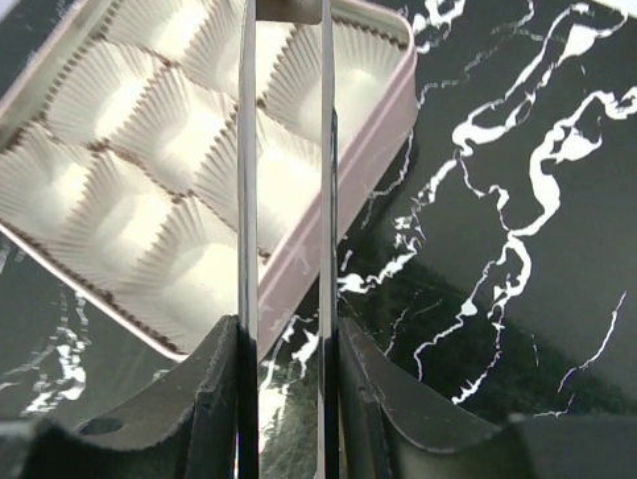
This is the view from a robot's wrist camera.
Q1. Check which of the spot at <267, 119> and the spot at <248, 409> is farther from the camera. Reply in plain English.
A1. The spot at <267, 119> is further away.

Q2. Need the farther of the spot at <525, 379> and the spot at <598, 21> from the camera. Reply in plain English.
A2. The spot at <598, 21> is further.

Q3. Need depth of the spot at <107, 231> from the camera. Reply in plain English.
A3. Close to 280 millimeters.

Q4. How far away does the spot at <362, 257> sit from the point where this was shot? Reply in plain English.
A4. It's 263 millimeters away.

